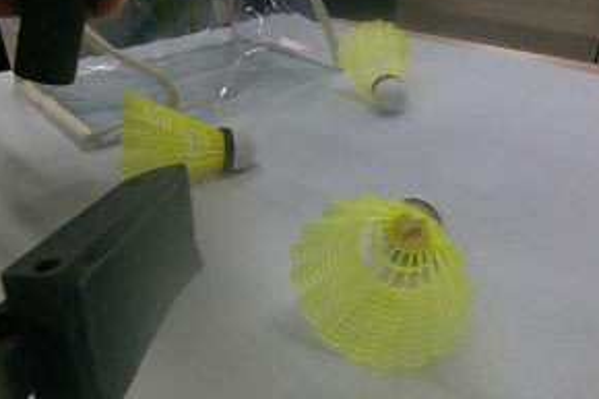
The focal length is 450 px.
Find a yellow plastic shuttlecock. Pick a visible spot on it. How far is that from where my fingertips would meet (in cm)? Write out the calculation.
Where the fingertips would meet: at (398, 176), depth: about 11.2 cm
Yellow plastic shuttlecock: at (383, 288), depth: about 18.6 cm
Forward = object depth - fingertip depth = 18.6 - 11.2 = 7.4 cm
Right of the fingertips: about 0.0 cm
Down from the fingertips: about 5.1 cm
Distance = sqrt(forward^2 + right^2 + down^2) = sqrt(7.4^2 + 0.0^2 + 5.1^2) = 9.0 cm
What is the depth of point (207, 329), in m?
0.177
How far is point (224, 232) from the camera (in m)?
0.232
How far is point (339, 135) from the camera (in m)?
0.330
